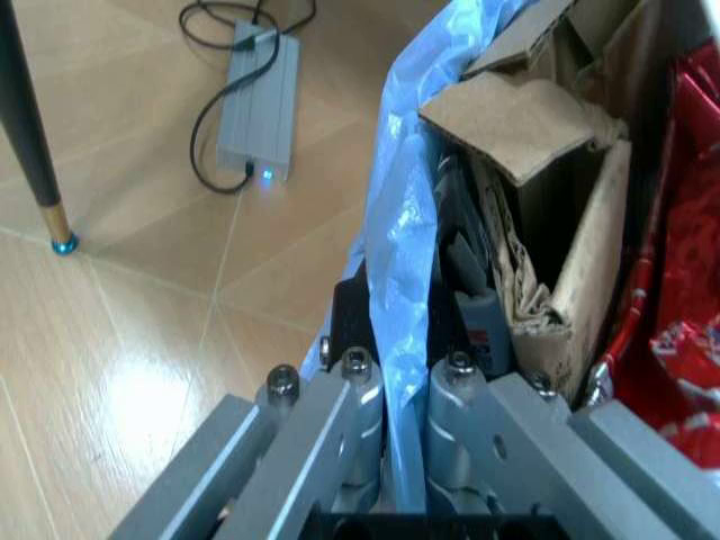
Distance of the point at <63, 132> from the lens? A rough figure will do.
60 centimeters
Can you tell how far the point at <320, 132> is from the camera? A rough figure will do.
76 centimeters
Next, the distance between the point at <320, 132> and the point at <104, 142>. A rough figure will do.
39 centimeters
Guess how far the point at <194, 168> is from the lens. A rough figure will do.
65 centimeters
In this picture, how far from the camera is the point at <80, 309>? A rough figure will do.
54 centimeters
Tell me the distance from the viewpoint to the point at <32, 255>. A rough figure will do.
54 centimeters
